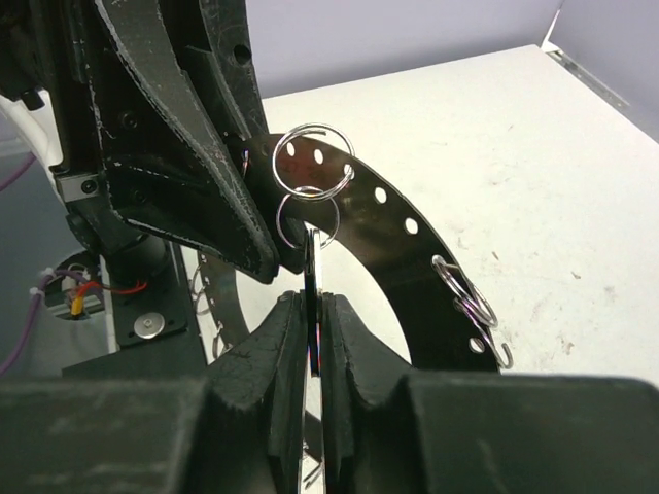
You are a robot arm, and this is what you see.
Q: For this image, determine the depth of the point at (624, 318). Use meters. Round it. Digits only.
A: 0.49
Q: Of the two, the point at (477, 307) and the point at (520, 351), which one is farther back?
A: point at (520, 351)
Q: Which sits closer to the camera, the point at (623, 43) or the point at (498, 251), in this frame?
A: point at (498, 251)
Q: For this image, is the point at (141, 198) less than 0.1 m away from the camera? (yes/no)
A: No.
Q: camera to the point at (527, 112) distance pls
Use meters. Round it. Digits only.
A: 0.71
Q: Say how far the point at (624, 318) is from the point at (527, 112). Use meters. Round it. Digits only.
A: 0.37
